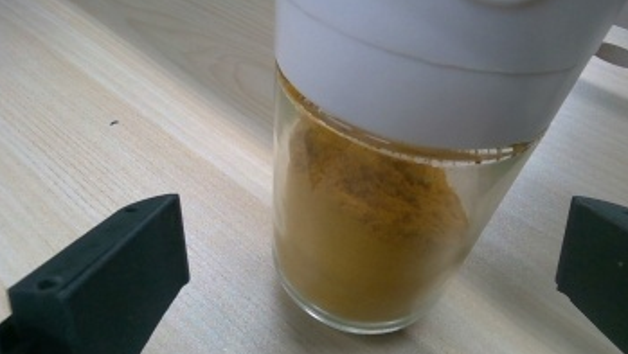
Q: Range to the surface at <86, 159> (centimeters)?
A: 14.5 centimeters
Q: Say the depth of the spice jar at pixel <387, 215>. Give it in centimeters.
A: 7.4 centimeters
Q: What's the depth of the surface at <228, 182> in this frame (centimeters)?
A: 14.3 centimeters
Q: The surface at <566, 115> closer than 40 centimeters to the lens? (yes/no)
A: yes
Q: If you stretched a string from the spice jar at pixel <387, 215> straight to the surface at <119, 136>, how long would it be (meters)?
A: 0.123 meters
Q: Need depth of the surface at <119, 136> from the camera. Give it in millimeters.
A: 155 millimeters
